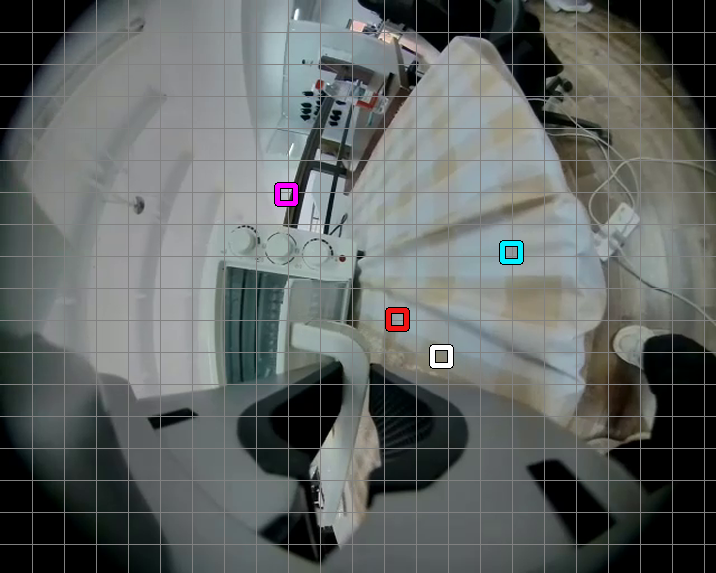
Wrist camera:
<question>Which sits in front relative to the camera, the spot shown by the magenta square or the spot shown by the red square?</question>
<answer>spot shown by the red square</answer>
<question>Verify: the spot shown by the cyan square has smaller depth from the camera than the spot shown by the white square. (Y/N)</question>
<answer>Y.</answer>
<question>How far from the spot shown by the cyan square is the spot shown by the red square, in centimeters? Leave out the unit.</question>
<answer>13.4</answer>
